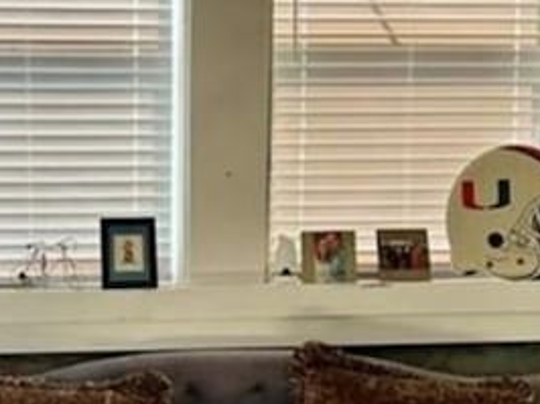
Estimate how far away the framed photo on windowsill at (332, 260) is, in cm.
432.4
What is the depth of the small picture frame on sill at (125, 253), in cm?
426.2
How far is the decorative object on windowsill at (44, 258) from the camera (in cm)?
437.5
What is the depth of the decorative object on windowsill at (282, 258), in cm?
442.2
